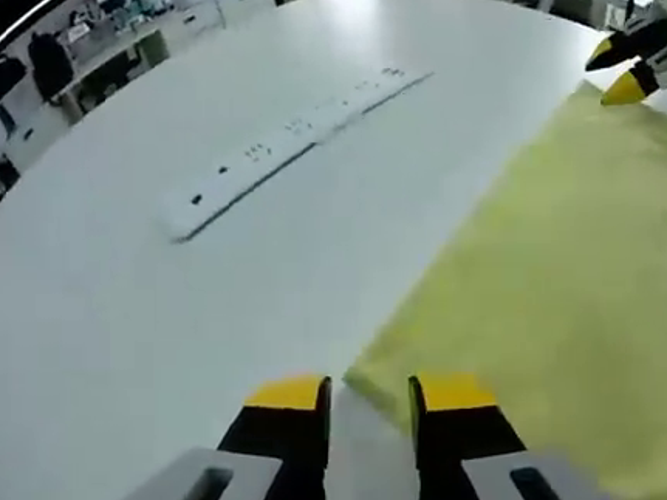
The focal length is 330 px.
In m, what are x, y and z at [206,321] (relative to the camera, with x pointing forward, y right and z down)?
(0.172, -0.072, 0.040)

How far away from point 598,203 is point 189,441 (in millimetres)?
273

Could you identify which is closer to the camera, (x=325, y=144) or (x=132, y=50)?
(x=325, y=144)

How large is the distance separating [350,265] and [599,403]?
5.74 inches

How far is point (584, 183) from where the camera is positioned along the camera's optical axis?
170 millimetres

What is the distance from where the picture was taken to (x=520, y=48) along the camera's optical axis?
1.033 feet

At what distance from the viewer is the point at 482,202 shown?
181 mm

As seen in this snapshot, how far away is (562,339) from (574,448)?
5.3cm

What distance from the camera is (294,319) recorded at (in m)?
0.16

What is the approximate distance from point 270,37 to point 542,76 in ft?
1.44

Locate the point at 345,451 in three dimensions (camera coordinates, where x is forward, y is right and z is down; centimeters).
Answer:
(12.1, 0.3, 8.5)

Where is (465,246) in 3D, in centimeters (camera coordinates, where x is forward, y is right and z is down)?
(16.4, 7.0, -0.1)

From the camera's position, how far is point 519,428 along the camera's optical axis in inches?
4.16

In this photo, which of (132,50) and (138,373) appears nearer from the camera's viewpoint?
(138,373)

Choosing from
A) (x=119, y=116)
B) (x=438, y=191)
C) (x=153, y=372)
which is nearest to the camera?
(x=153, y=372)

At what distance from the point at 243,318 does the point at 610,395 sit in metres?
0.19

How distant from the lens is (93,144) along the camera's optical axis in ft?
1.28

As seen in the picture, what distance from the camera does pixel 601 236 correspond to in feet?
0.48

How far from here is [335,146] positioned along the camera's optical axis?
0.24m

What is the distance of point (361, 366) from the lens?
0.14 metres

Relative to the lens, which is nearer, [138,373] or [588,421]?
[588,421]

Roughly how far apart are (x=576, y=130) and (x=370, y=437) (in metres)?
0.27

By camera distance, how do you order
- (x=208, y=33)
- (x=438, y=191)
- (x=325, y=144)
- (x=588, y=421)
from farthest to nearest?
(x=208, y=33), (x=325, y=144), (x=438, y=191), (x=588, y=421)
